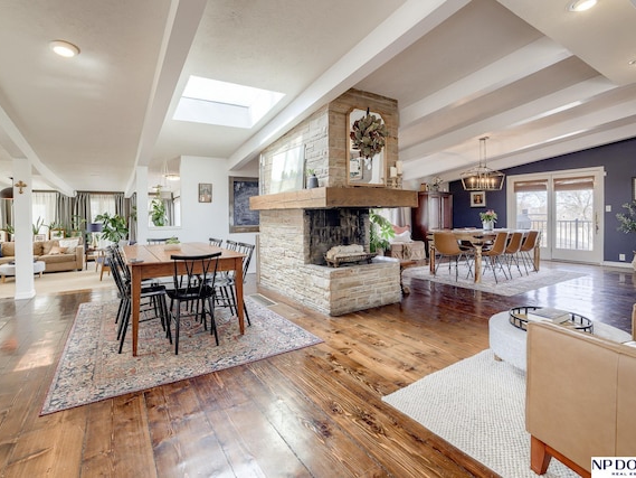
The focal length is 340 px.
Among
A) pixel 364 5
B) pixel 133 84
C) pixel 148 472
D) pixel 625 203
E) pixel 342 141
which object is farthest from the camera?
pixel 625 203

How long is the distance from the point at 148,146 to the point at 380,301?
3709 millimetres

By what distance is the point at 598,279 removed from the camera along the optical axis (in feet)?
18.9

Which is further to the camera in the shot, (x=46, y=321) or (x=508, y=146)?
(x=508, y=146)

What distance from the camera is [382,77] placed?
372 cm

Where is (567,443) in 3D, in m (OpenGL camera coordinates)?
(0.93, -0.77, -1.27)

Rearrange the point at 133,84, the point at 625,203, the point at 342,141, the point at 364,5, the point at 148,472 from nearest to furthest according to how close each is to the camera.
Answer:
the point at 148,472 < the point at 364,5 < the point at 133,84 < the point at 342,141 < the point at 625,203

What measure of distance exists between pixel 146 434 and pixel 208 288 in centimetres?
157

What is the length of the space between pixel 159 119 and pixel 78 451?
306cm

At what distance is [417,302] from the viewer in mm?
4332

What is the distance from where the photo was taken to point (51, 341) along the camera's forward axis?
3.04m

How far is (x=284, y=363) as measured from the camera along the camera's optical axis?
2556mm

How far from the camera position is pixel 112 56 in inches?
104

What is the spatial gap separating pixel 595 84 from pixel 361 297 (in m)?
3.92

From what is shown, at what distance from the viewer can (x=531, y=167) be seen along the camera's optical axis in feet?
27.5

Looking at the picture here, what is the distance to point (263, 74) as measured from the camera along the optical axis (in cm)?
331

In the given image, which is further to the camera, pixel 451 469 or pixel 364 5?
pixel 364 5

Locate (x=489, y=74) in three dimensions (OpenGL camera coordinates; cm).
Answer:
(181, 174, -358)

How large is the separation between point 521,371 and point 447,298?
228 centimetres

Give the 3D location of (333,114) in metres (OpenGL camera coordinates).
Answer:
(0.18, 1.44, -3.90)

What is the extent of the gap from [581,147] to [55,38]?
8976mm

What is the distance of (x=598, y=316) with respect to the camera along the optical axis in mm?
3687

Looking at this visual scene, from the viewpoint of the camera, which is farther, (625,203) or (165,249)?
(625,203)
